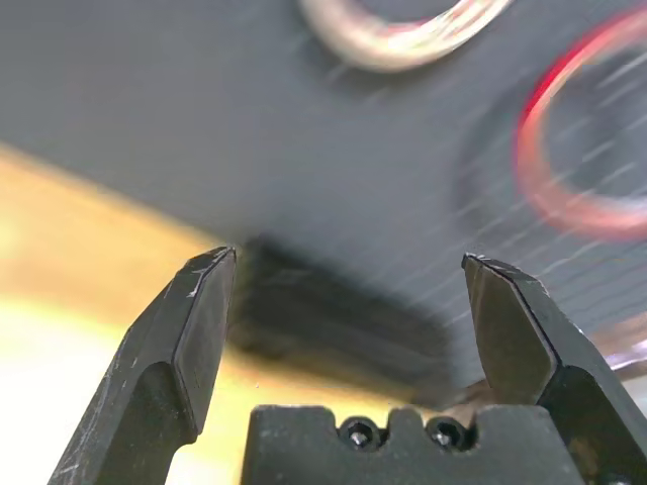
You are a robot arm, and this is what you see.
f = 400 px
Question: Tell me the distance from the camera to the point at (21, 130). Measure in cm. Digits only.
Answer: 24.0

Question: What's the spatial distance between the point at (55, 125) and the point at (516, 320)? Measure in cm. Digits only.
Answer: 26.3

Question: How far is the point at (437, 209) located from the point at (21, 130)? Measure in cm. Digits only.
Answer: 26.5

Question: distance camera the point at (516, 320)
Measure in cm. Digits only.
Answer: 9.3

Question: So how far away from us is the point at (437, 209) in this picture? Measure in cm. Digits only.
Answer: 27.0

Question: How far away from the viewer does the point at (55, 125) sit? Measure in cm. Digits only.
Answer: 23.7

Question: Measure how far the point at (339, 113) and the point at (321, 148) are from each other. Measure in cm. Digits only.
Answer: 2.5

